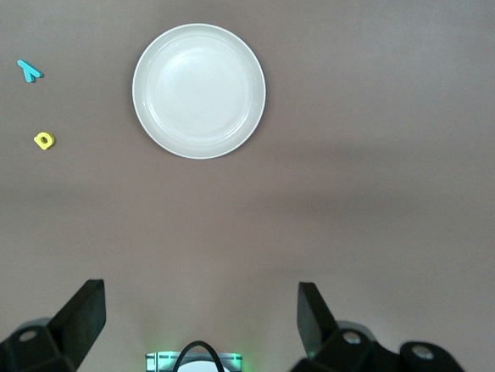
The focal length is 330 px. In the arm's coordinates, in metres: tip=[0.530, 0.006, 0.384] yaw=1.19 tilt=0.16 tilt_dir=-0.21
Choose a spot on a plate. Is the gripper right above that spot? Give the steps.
Plate: pixel (198, 87)
Spot straight below the gripper: (209, 142)
Error right in the picture ≈ -0.015 m
Error up in the picture ≈ 0.086 m
Picture right, in the arm's axes = (cos(yaw), sin(yaw)) = (cos(1.19), sin(1.19)) = (0.372, 0.928)
Picture up, in the arm's axes = (-sin(yaw), cos(yaw)) = (-0.928, 0.372)
Move = error right × picture right + error up × picture up = -0.015 × (0.372, 0.928) + 0.086 × (-0.928, 0.372) = (-0.085, 0.018) m
New position = tip + move = (0.530, 0.006) + (-0.085, 0.018) = (0.445, 0.024) m
Distance to move = √((-0.085)² + 0.018²) = 0.087 m
Lined up (within 0.02 m)? 0.087 ≥ 0.02, so no
